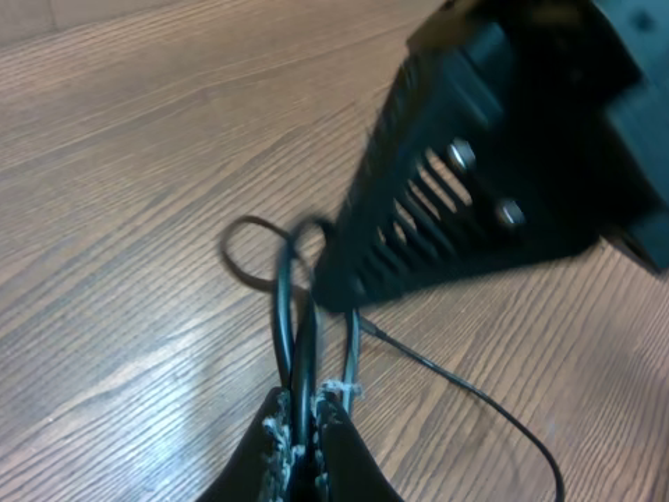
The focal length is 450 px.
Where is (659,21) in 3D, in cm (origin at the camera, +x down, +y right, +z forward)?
(-3.9, 5.5, 8.0)

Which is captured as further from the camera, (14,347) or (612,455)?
(612,455)

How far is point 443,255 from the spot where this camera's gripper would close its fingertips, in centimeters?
6.2

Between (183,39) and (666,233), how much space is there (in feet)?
1.86

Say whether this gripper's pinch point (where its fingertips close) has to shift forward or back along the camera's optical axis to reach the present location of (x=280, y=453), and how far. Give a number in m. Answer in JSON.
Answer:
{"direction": "back", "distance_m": 0.029}

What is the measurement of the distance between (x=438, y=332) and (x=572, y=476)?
0.15 metres

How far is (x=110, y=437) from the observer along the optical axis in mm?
296

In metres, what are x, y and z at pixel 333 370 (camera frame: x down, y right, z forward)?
(0.096, -0.001, 0.366)

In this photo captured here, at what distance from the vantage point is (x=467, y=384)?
0.39 meters

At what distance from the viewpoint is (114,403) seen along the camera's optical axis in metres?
0.31

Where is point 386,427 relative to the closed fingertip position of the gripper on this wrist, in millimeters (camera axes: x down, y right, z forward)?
(103, 46, 258)

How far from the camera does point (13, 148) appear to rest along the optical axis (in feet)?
1.29

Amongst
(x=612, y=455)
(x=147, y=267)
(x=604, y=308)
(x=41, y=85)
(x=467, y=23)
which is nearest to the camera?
(x=467, y=23)

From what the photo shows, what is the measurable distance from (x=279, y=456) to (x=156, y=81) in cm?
51.1

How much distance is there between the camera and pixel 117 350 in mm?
327

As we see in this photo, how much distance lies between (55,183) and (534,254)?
15.93 inches

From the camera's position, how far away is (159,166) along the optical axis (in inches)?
16.81

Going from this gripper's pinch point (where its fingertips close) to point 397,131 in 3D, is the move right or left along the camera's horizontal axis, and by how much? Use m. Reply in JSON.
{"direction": "right", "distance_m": 0.022}

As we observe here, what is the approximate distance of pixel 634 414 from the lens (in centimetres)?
42.3

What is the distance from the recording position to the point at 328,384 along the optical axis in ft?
1.17

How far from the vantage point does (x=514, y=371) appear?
41.2cm

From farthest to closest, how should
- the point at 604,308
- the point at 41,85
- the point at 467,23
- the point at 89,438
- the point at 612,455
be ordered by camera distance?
the point at 604,308
the point at 41,85
the point at 612,455
the point at 89,438
the point at 467,23

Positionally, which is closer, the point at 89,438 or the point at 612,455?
the point at 89,438

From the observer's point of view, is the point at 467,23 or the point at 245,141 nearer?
the point at 467,23

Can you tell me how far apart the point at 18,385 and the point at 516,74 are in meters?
0.35

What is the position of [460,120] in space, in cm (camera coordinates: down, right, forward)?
(-3.1, 3.0, 11.0)

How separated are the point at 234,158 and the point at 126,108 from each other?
126mm
